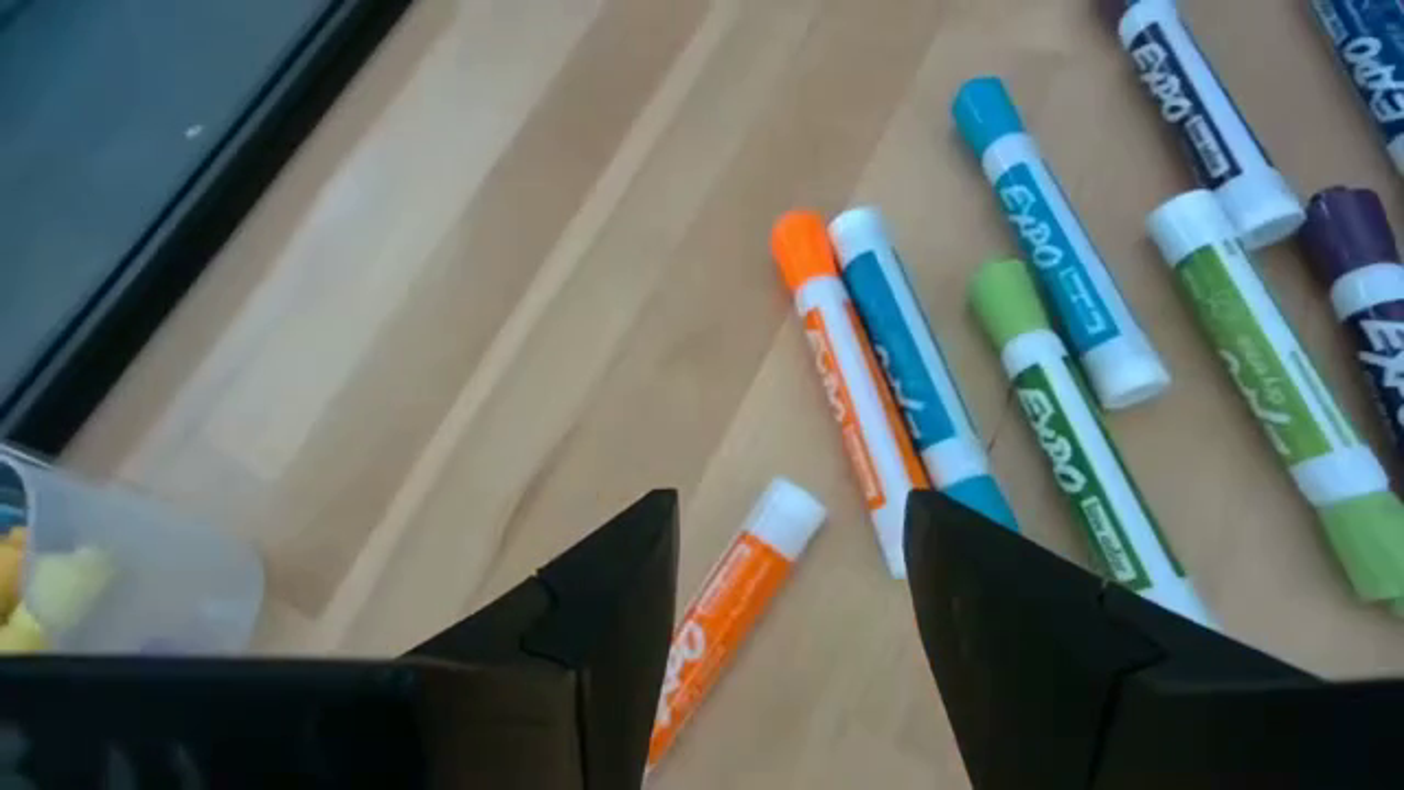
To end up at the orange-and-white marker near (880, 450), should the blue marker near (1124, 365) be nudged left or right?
Left

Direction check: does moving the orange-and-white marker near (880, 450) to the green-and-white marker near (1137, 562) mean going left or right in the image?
Right

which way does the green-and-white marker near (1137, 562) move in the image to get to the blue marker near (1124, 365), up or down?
Up

